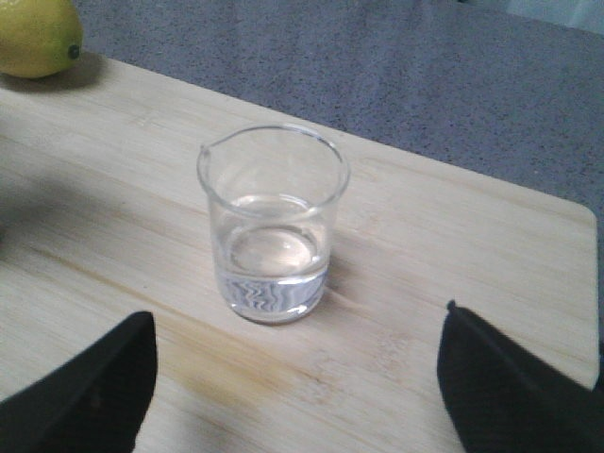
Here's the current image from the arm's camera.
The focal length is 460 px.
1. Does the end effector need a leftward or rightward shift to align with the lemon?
left
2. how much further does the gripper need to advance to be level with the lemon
18cm
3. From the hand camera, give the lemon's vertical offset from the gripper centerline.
8cm up
